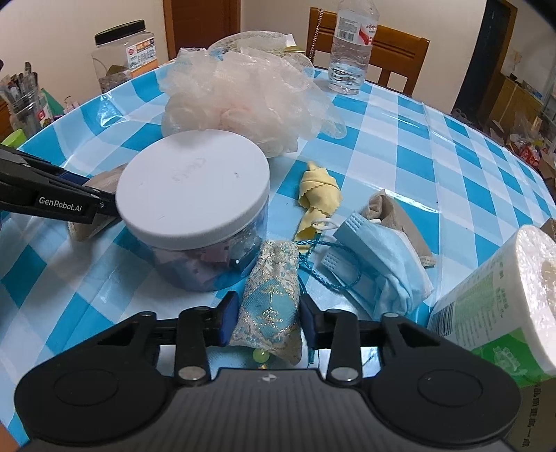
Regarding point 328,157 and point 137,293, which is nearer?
point 137,293

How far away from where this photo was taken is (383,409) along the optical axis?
0.045m

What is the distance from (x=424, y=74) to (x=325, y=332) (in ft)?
6.710

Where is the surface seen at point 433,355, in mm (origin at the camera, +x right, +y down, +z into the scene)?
(50, 35, 61)

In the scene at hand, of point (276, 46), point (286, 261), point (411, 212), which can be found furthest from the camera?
point (411, 212)

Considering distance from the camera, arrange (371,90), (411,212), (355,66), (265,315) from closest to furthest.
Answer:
(265,315) → (411,212) → (355,66) → (371,90)

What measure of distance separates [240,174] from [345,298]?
0.112 meters

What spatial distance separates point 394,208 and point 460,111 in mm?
3552

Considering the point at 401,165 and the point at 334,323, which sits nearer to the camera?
the point at 334,323

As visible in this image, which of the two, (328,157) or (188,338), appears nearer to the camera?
(188,338)

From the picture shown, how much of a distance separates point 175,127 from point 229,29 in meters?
2.044

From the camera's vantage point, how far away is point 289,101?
7.22 inches

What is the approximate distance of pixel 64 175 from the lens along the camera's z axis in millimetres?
167

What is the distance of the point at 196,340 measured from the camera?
7.9 centimetres

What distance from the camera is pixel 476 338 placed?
0.104 meters

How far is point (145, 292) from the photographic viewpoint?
0.171 meters

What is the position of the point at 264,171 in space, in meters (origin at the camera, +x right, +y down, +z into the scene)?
(-0.004, -0.039, 0.149)

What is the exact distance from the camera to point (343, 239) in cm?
17.7

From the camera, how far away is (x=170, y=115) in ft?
0.572

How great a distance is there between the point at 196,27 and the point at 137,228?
82.13 inches

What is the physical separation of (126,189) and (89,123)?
0.250m

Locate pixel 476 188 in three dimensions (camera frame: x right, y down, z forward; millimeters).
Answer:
(286, -70, 270)

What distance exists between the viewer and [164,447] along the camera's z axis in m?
0.035
